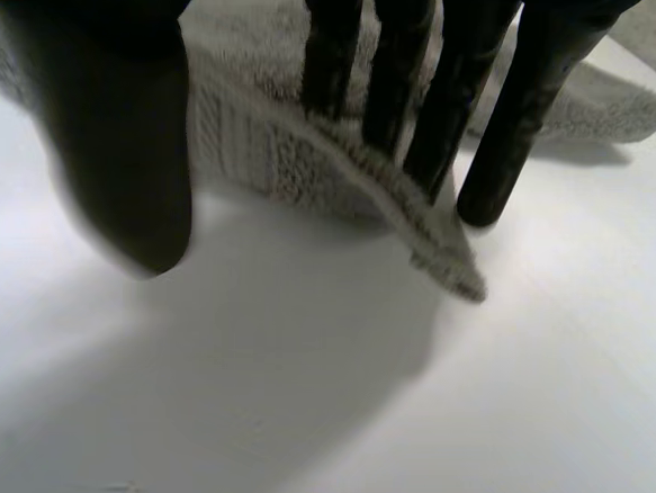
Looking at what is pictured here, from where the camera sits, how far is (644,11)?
0.549 metres

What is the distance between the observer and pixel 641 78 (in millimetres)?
530

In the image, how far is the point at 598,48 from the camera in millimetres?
543

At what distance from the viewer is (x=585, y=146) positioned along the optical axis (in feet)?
1.268
